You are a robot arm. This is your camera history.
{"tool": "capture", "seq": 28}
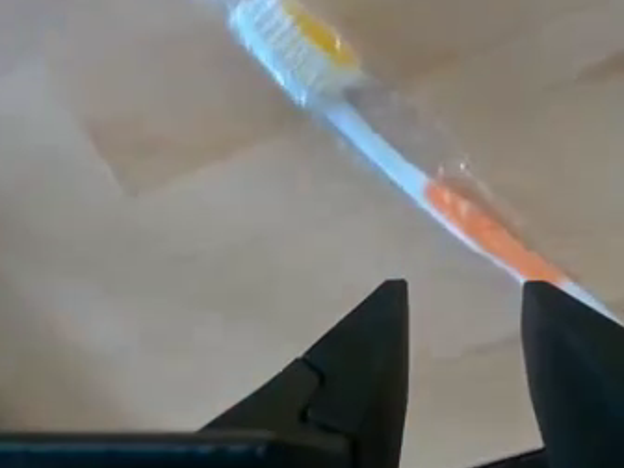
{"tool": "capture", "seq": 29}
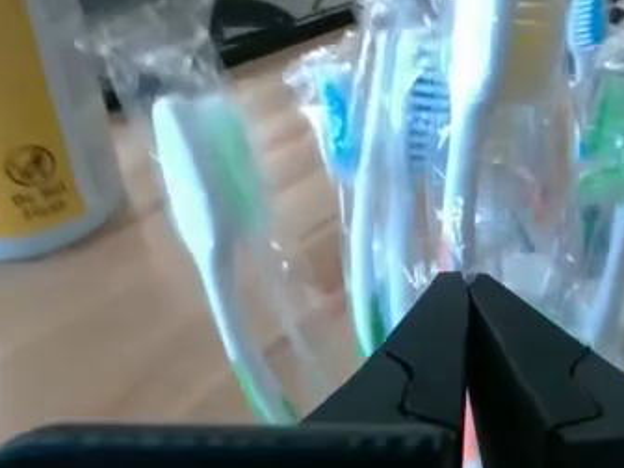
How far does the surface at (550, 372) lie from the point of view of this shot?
Depth: 0.067 m.
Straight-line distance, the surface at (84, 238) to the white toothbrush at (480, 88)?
approx 0.322 m
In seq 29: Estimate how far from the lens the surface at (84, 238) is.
0.390 m from the camera.
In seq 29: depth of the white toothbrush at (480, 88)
Roughly 0.117 m from the viewpoint.
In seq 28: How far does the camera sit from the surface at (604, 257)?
Maybe 0.176 m.
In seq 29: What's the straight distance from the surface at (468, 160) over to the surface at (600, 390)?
Estimated: 0.069 m.
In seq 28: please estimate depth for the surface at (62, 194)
Close to 0.194 m.
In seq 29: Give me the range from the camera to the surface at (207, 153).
I'd say 0.126 m.
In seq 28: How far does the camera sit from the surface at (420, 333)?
0.199 m, roughly.
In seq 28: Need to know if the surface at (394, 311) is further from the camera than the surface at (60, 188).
No.
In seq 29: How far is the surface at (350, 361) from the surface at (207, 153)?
I'd say 0.197 m.
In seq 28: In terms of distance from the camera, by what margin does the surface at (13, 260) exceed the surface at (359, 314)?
Close to 0.121 m.
